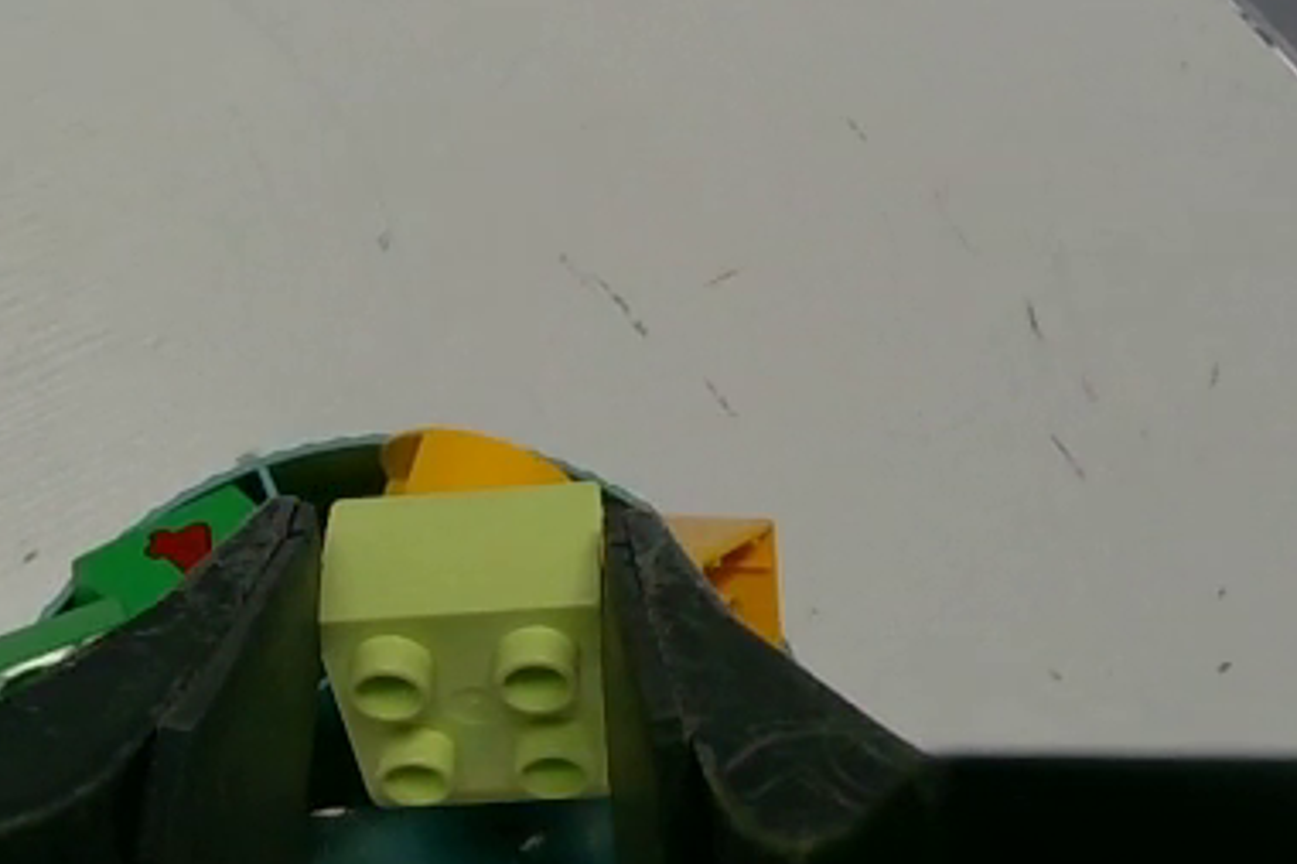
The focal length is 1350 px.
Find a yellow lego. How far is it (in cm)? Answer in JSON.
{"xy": [459, 599], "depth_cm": 14.1}
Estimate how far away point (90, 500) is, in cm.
31.9
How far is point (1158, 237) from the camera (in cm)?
42.3
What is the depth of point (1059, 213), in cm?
41.9
